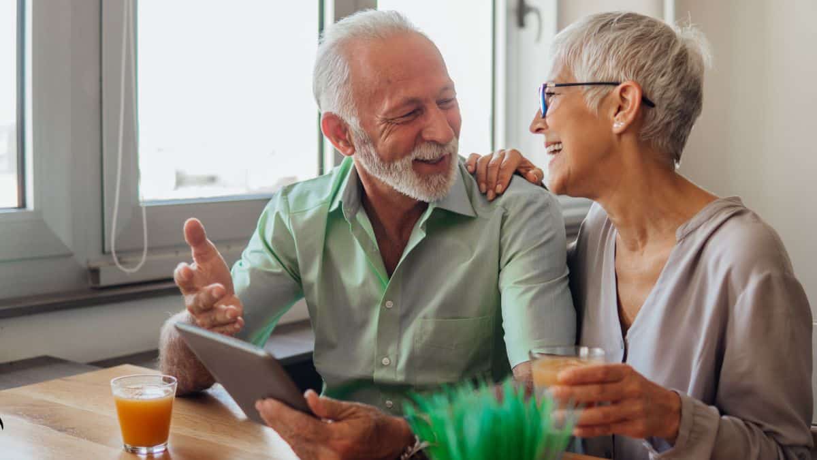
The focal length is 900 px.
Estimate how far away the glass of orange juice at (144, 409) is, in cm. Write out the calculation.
Opposite edges: (144, 374), (144, 455)
Actual size: about 12.2 cm
Apparent size = 455 - 374 = 81 px
Depth = focal length * actual size / apparent size = 900 * 12.2 / 81 = 135.6 cm
